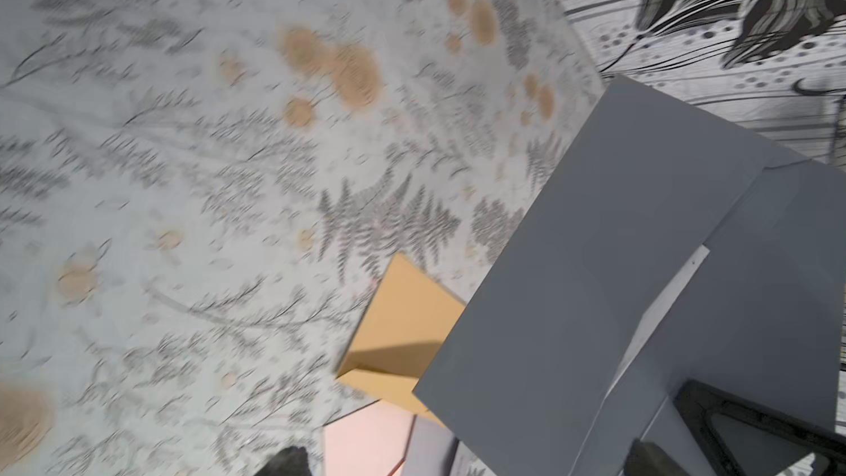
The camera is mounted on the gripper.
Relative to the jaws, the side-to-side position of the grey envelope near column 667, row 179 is 11.1 centimetres right.
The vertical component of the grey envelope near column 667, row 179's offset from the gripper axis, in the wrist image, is 2.4 centimetres up.
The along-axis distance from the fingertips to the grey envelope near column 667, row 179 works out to 13.6 centimetres.
